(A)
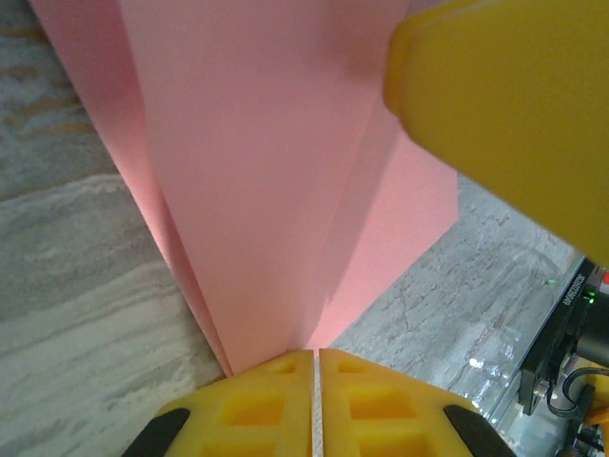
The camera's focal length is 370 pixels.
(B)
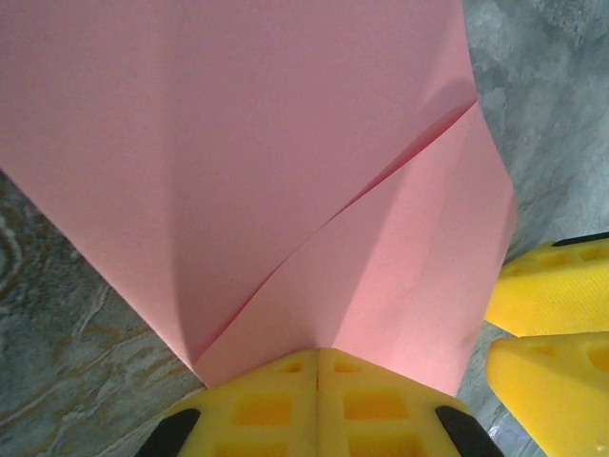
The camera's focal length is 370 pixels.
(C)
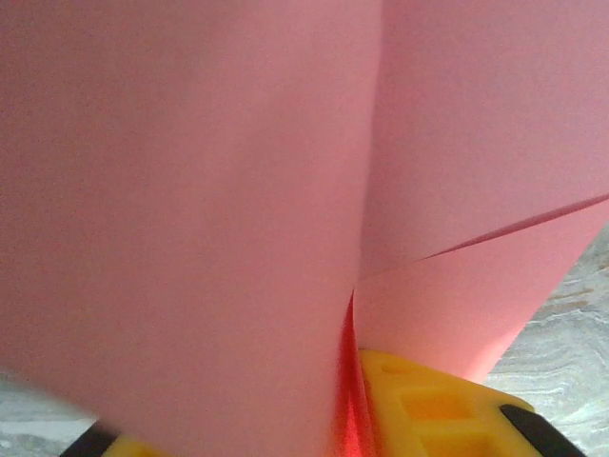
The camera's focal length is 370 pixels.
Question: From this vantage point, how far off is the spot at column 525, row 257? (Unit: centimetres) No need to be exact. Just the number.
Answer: 8

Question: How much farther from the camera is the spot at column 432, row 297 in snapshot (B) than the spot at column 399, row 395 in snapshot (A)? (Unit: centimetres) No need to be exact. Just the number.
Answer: 5

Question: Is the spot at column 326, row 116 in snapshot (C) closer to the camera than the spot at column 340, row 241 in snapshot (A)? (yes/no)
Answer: yes

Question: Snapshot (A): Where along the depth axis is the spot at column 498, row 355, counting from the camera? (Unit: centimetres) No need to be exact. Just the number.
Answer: 23

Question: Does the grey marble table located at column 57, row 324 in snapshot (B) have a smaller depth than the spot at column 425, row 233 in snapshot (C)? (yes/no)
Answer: yes

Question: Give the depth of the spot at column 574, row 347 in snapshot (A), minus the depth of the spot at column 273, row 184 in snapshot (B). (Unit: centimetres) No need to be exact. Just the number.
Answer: 25

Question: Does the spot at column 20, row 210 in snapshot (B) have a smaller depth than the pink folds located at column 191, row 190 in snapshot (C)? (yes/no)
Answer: yes

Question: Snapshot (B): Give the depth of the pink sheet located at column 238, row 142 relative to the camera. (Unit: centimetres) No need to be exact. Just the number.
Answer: 6

